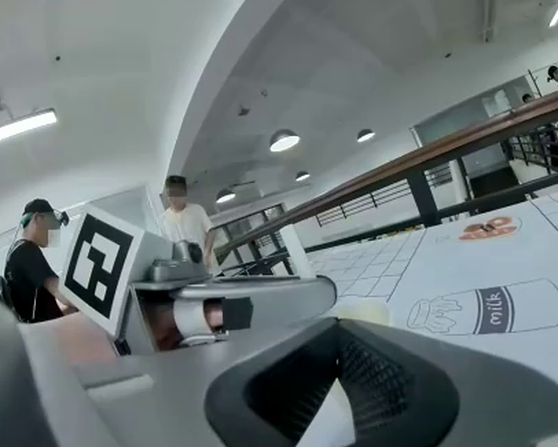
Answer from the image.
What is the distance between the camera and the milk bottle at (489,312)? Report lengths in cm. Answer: approx. 14.4 centimetres
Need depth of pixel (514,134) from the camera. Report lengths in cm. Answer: approx. 29.2 centimetres
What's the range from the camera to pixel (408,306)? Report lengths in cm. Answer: approx. 25.2 centimetres
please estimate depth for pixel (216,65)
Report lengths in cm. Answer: approx. 121.5 centimetres
